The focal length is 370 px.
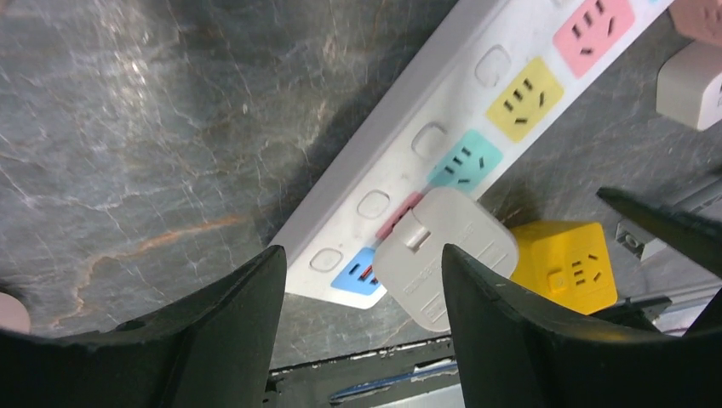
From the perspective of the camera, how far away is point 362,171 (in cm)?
17.3

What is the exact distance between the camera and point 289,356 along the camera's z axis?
0.304 meters

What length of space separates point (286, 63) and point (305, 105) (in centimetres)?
2.2

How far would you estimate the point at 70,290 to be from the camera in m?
0.192

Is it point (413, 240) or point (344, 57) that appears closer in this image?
point (344, 57)

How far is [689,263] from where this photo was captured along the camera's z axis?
0.509 meters

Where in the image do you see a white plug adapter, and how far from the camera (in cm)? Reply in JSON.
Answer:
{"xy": [417, 274], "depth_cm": 18.8}

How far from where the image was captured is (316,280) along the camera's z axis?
0.207 meters

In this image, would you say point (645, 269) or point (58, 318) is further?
point (645, 269)

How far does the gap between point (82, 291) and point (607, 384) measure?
23.6cm

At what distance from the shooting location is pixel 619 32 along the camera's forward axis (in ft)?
0.561

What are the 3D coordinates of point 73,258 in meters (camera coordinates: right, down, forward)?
(-0.146, 0.027, 0.182)

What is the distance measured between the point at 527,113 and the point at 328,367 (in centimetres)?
27.3

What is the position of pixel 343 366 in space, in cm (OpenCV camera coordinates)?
(-2.2, 15.3, 34.6)

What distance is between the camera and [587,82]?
7.26 inches

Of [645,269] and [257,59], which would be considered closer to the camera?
[257,59]

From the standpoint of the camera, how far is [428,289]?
7.32 inches

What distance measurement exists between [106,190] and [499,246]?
0.182m
